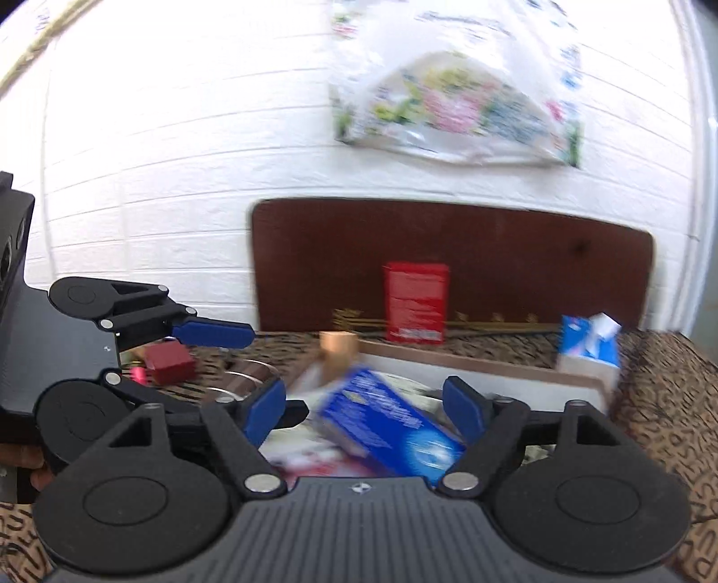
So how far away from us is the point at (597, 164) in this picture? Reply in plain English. From where the picture was taken, the point at (597, 164) is about 44.3 cm away.
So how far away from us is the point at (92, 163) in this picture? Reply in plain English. From where the picture was taken, the point at (92, 163) is about 47.6 cm away.
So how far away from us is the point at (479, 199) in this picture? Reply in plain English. From where the picture was taken, the point at (479, 199) is about 49.0 cm away.
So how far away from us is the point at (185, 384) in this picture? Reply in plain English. From where the picture was taken, the point at (185, 384) is about 39.4 cm away.
